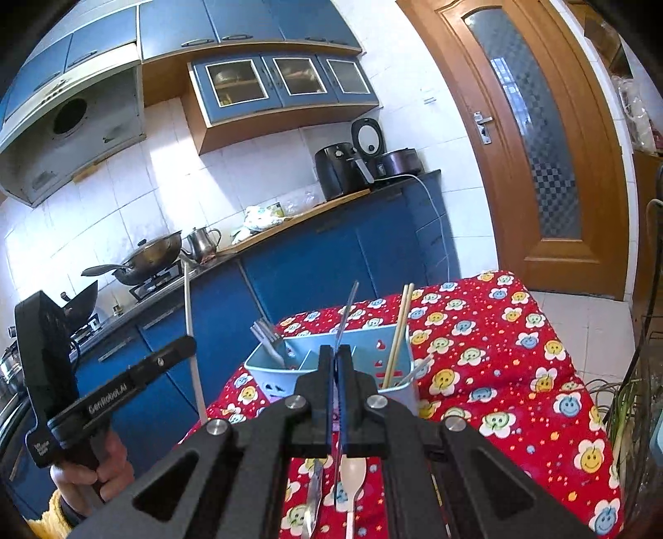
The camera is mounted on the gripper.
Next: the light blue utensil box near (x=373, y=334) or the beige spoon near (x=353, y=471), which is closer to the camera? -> beige spoon
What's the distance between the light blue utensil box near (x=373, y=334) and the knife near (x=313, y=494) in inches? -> 7.5
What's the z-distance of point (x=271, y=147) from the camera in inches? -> 49.5
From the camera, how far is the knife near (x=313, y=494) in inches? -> 7.9
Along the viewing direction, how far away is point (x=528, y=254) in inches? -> 42.8
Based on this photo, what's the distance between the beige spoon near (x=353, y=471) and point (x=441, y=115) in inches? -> 61.9
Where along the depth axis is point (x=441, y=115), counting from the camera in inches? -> 42.9
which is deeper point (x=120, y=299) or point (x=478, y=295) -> point (x=120, y=299)
